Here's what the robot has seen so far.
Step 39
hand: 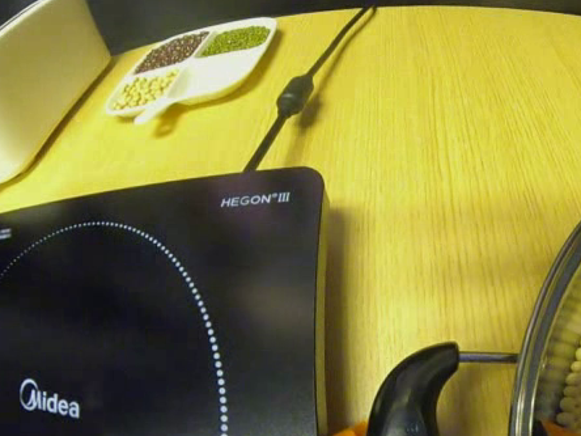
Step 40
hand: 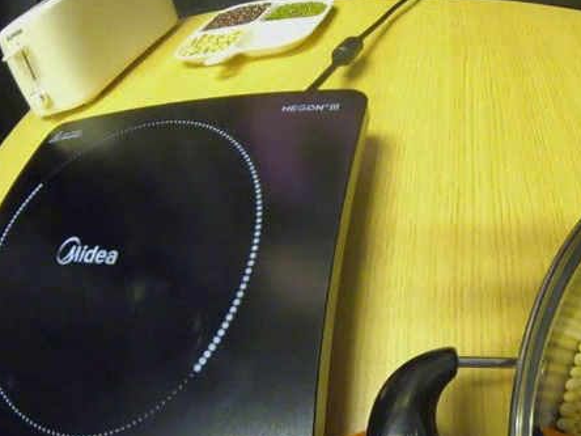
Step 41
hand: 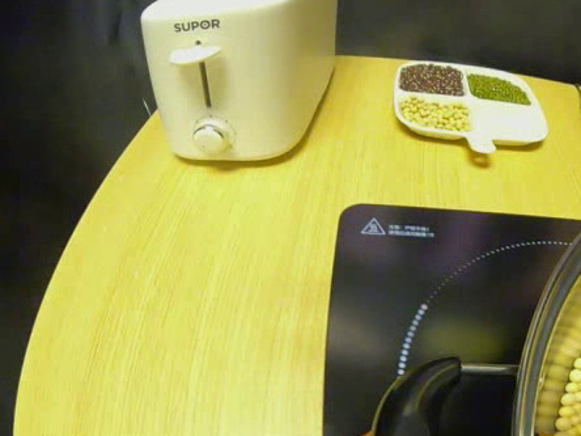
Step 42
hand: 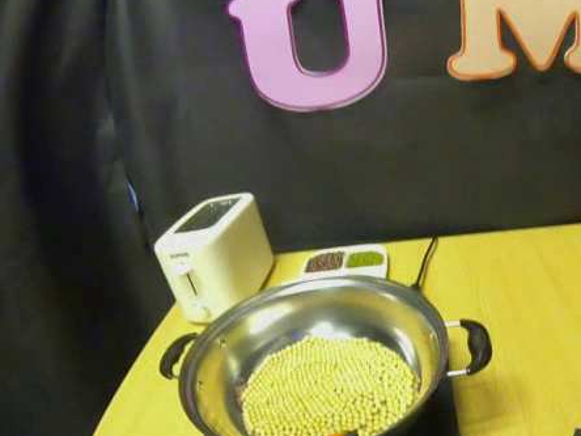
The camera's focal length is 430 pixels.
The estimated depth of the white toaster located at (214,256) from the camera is 0.637 m.
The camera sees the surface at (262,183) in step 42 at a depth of 0.814 m.
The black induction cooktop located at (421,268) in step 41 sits 0.211 m from the camera.
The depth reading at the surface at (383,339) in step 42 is 0.429 m.
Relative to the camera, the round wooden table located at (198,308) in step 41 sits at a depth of 0.270 m.
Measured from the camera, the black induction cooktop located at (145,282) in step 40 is 0.182 m away.
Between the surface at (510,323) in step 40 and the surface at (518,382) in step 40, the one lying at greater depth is the surface at (510,323) in step 40.
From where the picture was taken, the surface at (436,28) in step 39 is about 0.346 m away.
